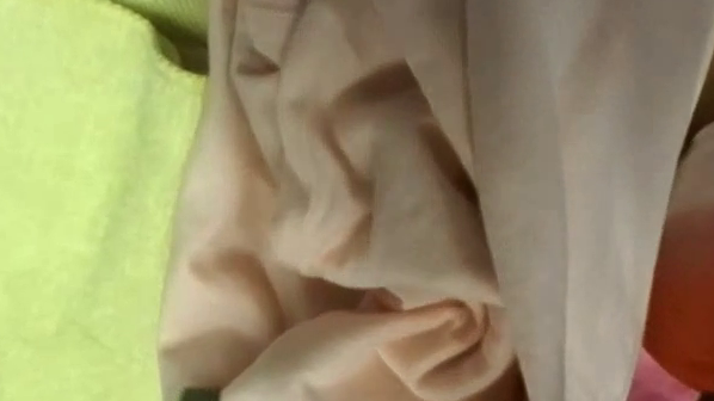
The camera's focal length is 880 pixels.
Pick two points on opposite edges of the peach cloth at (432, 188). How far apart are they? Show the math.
True span ≈ 11.7 cm
Endpoints: (193, 155), (661, 220)
Span in pixels = √((661 − 193)² + (220 − 155)²) = 472 px
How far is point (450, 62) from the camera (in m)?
0.18
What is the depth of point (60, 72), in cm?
23.6
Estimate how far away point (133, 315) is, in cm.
26.2
